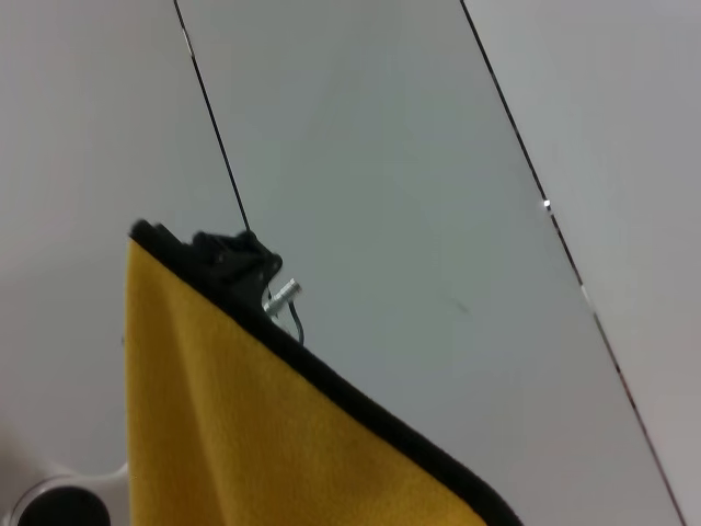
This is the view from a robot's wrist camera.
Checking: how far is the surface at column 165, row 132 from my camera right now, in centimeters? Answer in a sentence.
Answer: The range from the camera to the surface at column 165, row 132 is 88.0cm.
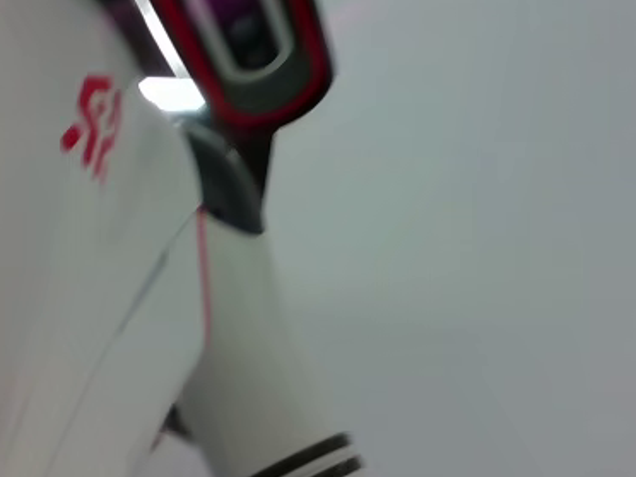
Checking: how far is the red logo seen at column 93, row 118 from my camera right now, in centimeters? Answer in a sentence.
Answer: The range from the camera to the red logo seen at column 93, row 118 is 29.5cm.
